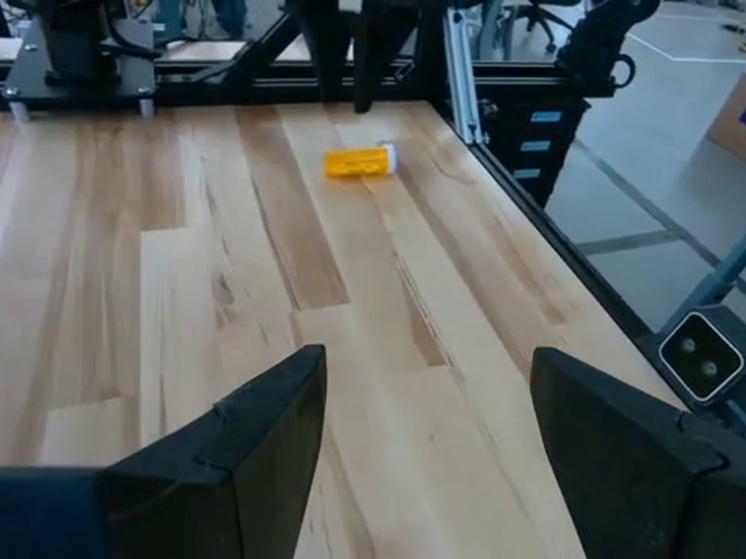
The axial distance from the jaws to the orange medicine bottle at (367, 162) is 37 centimeters.
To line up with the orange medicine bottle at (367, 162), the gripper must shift left.
